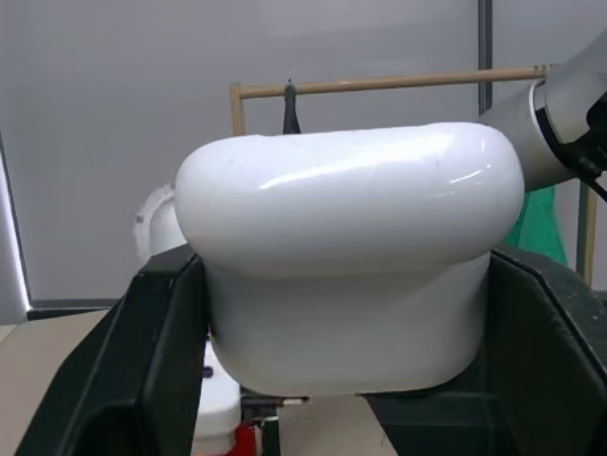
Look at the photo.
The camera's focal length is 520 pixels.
Between the surface at (366, 424) and the surface at (562, 312), the object deeper in the scene is the surface at (366, 424).
The camera sees the surface at (472, 339) at a depth of nine centimetres.
In this image, the depth of the surface at (392, 271) is roughly eight centimetres.
